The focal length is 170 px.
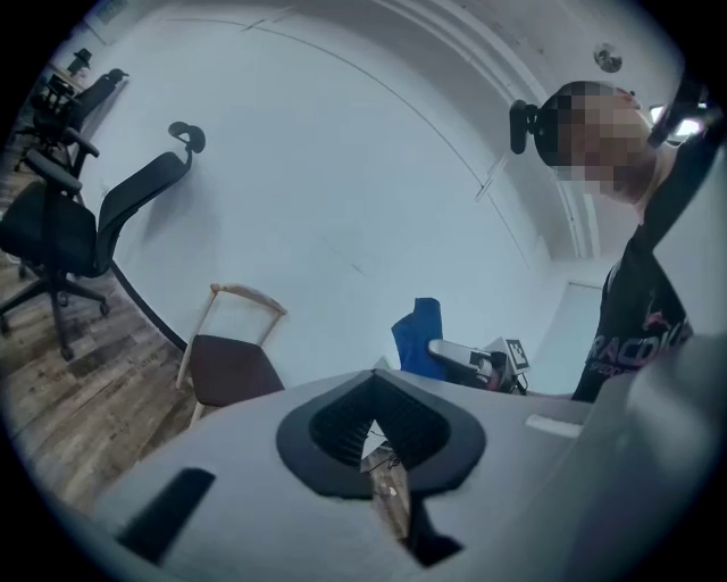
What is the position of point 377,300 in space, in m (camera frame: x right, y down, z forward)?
(0.063, 0.067, 1.021)

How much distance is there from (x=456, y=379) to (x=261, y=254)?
3.150 feet

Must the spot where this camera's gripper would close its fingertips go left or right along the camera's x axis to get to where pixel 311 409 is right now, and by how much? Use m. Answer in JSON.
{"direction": "left", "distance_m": 0.032}

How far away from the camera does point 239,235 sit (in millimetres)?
760

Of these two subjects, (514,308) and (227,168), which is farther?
(514,308)

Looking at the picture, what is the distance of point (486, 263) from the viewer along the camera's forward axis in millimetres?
1238

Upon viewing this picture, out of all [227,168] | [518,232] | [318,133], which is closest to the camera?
[227,168]

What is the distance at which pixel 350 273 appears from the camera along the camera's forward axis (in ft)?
3.120

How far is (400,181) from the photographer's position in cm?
94.5

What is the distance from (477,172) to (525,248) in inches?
38.16

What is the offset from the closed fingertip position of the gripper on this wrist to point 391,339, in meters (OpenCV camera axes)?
(0.151, 0.274, 0.983)

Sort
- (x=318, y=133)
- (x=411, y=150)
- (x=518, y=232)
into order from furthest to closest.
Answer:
(x=518, y=232) → (x=411, y=150) → (x=318, y=133)

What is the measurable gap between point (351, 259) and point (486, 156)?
157.2cm

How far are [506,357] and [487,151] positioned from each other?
1.875 meters

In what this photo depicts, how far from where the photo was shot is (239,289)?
2.205 feet

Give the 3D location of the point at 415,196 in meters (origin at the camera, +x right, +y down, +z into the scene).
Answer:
(0.304, -0.593, 0.986)

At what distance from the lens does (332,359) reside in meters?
1.009

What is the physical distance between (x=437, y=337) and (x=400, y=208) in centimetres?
93.6

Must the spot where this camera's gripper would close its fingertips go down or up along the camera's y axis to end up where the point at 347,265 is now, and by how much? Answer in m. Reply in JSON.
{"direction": "up", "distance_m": 0.188}

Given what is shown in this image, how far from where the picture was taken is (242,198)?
2.396ft

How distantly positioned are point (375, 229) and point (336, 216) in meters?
0.228

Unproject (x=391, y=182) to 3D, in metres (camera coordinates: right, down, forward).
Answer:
(0.146, -0.648, 0.931)

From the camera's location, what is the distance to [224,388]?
18.77 inches

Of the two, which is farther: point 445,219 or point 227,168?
point 445,219

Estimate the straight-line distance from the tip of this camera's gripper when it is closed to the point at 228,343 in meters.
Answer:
0.907

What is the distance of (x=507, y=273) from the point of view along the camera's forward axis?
1.346m

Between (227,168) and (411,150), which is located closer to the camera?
(227,168)
